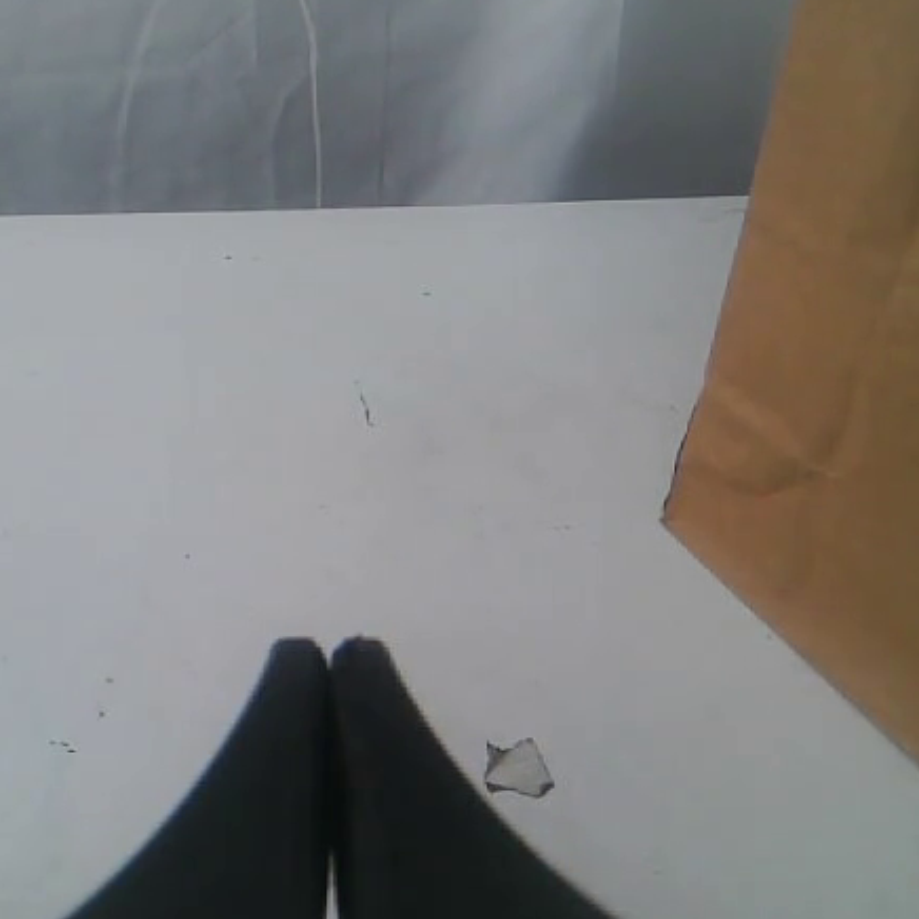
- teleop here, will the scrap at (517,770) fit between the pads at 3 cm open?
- yes
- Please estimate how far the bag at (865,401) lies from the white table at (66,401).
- Close to 33.9 cm.
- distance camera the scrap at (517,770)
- It's roughly 31.9 cm from the lens.
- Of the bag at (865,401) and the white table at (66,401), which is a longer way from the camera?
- The more distant is the white table.
